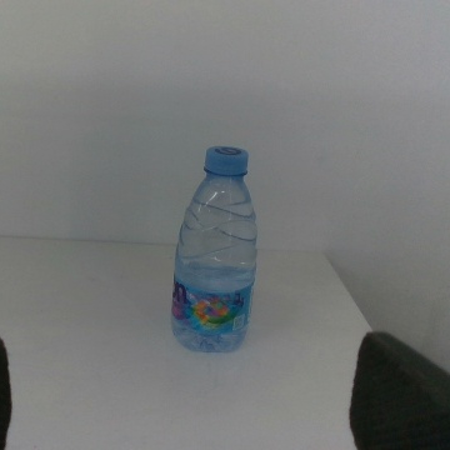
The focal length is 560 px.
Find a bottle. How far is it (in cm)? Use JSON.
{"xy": [215, 256], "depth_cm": 43.7}
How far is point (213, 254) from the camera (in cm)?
43.6
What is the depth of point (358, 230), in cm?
66.3
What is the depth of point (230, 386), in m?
0.441
